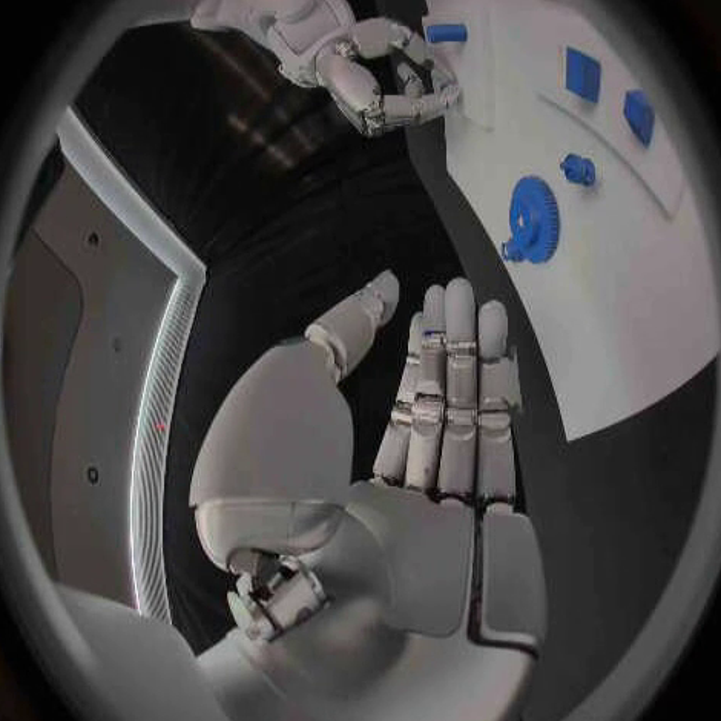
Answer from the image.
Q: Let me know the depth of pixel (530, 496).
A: 22.2 cm
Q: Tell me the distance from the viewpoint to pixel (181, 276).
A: 116.3 cm
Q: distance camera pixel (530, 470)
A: 22.1 cm
